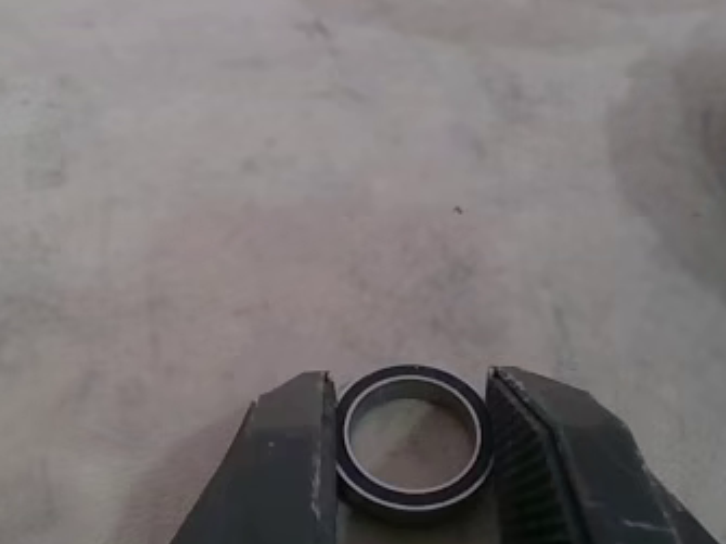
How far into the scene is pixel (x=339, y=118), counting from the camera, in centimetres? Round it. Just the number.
14
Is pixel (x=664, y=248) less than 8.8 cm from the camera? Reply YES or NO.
NO
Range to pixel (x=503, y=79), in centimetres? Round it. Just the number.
15
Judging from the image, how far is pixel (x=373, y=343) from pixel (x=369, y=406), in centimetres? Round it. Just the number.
1
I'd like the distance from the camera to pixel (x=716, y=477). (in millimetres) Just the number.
96
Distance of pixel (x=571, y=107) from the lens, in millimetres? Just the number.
142
